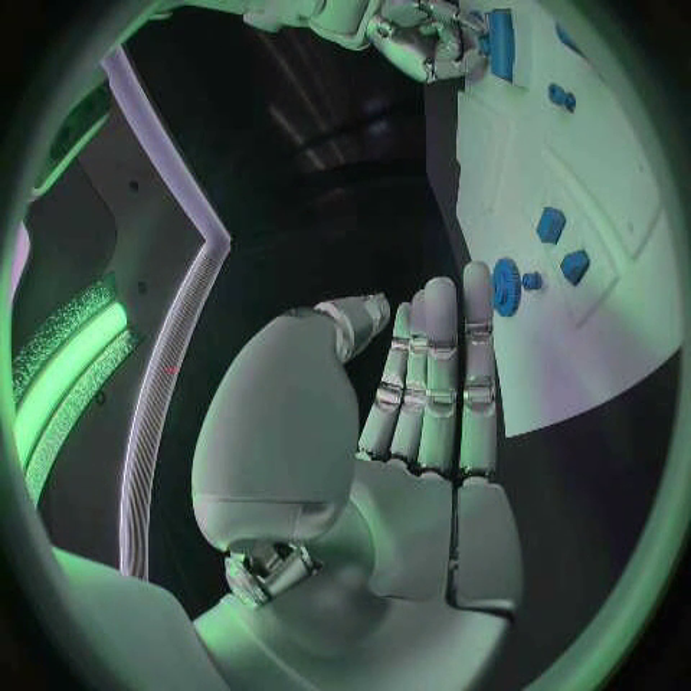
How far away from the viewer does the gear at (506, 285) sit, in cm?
About 18.6cm.
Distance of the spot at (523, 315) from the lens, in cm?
Estimated at 17.1cm.
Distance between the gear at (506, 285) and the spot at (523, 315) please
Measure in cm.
About 3.6cm.
